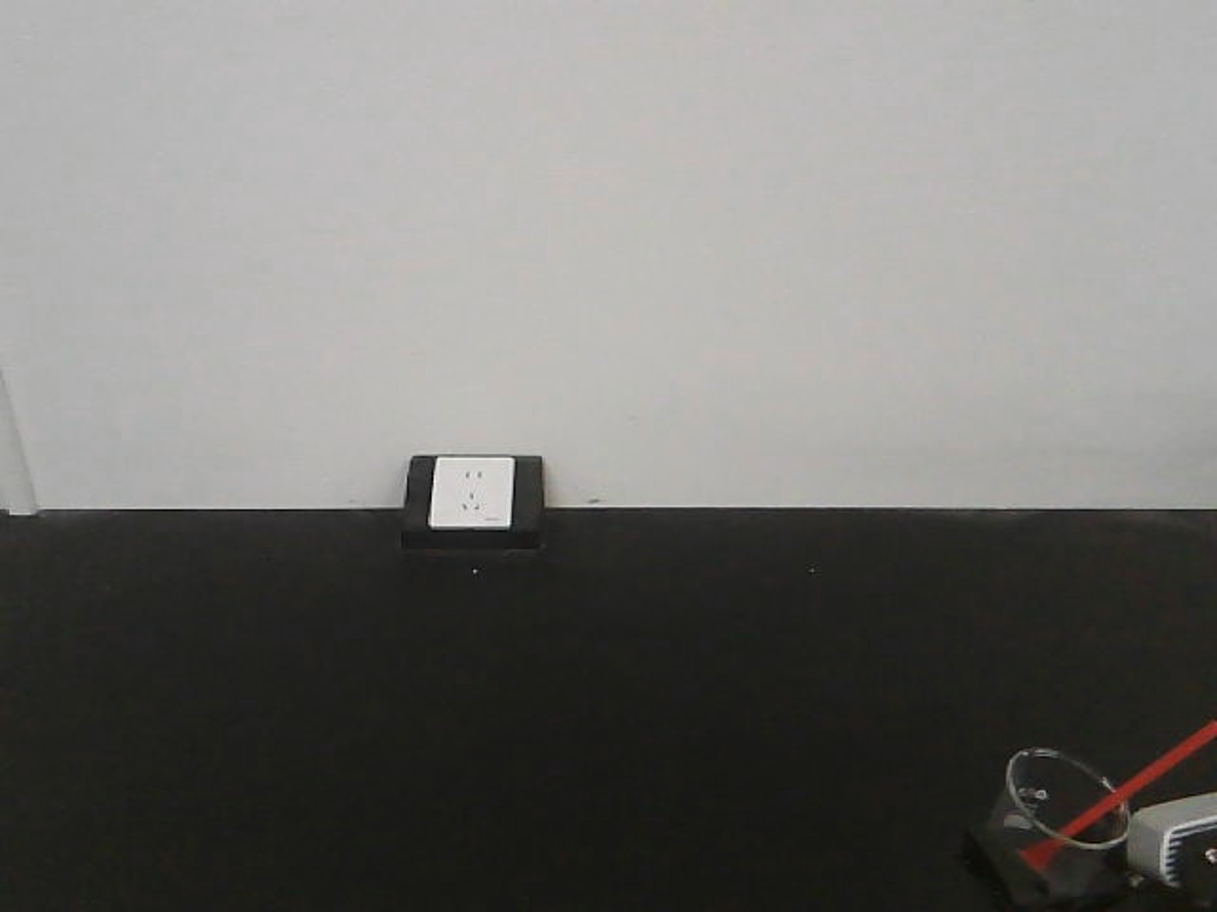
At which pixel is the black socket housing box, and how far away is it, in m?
(527, 532), 0.990 m
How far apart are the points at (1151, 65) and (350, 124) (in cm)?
75.7
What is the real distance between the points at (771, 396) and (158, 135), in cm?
66.8
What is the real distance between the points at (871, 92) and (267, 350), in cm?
66.9
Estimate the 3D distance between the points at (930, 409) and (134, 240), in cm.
85.7
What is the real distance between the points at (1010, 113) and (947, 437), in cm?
34.5
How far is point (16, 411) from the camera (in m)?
1.01
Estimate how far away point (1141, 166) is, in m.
0.92
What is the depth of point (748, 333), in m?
0.99
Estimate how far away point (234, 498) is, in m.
1.07
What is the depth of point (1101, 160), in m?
0.92
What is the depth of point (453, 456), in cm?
102.6
